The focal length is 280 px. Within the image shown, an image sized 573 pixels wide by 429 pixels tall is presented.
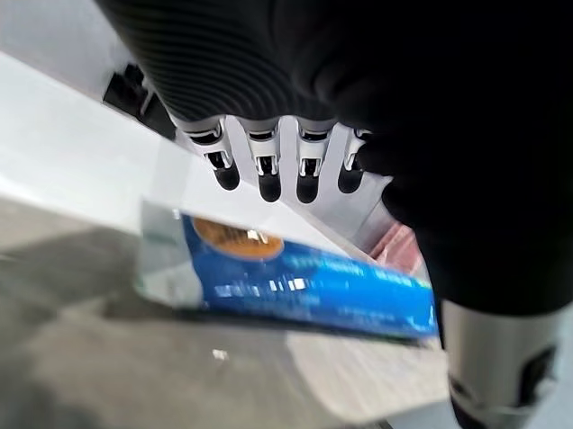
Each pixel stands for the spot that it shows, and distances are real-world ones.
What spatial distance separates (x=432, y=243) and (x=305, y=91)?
48mm

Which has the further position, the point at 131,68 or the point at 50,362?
the point at 131,68

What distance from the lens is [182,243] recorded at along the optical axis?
14.8 centimetres

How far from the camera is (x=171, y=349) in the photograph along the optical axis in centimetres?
15.1

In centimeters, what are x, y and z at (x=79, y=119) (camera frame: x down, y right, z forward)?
(-10.4, -22.5, 31.6)

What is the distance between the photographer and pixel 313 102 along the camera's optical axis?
8.1cm

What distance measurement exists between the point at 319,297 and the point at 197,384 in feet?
0.273

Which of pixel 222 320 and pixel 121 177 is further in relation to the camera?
pixel 121 177

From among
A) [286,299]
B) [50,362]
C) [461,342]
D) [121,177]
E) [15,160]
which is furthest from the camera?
[121,177]

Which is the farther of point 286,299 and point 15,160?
point 15,160

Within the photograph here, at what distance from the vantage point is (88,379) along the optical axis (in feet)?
0.397

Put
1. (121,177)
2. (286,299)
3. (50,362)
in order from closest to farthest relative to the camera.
(50,362) < (286,299) < (121,177)

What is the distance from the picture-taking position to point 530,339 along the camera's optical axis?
0.059 meters

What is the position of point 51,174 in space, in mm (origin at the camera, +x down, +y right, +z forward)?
(-42, -251, 307)

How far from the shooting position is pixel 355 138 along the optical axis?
0.131 m

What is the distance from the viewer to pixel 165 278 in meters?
0.144

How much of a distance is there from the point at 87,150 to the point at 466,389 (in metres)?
0.391

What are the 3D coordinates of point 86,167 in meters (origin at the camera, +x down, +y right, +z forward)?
(-0.053, -0.227, 0.327)

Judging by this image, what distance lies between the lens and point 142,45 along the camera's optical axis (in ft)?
0.213

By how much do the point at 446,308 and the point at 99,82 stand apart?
0.485 meters

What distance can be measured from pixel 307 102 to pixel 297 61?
0.68 inches

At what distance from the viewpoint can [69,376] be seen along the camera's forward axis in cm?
11.9
